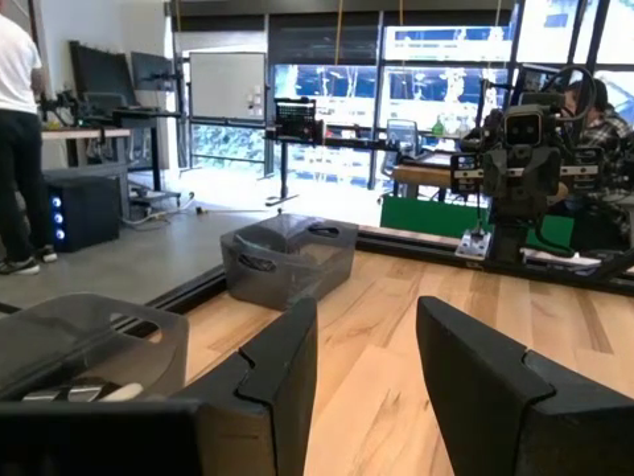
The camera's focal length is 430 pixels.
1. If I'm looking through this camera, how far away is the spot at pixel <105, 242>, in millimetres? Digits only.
3288
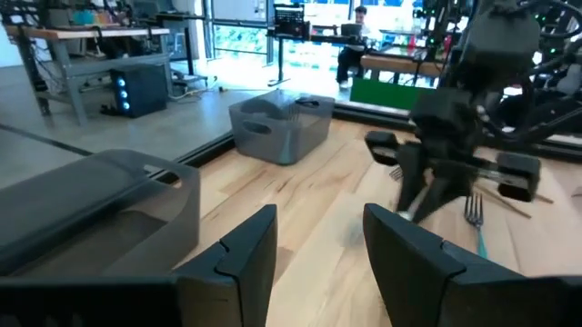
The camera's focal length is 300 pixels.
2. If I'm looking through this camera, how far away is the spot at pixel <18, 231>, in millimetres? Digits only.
277
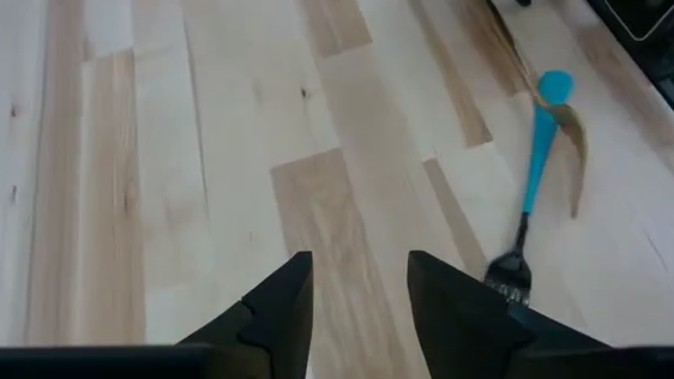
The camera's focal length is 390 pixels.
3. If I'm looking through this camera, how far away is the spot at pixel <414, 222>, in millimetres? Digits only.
214
